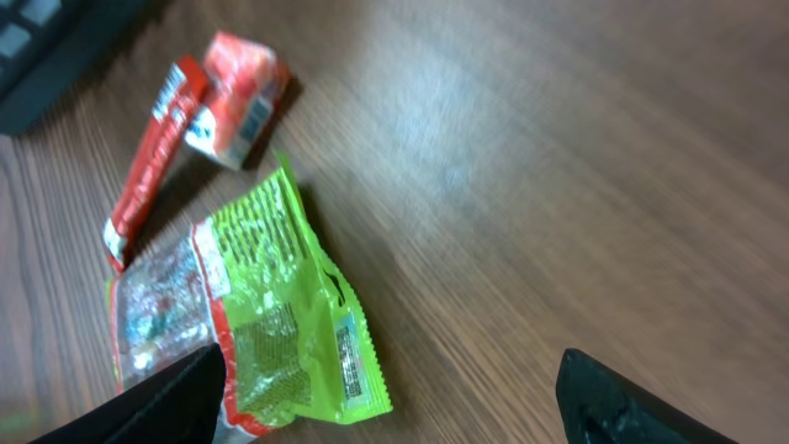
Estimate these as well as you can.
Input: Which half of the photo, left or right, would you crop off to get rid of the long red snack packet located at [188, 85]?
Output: Left
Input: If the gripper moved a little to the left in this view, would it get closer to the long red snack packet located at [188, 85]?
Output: Yes
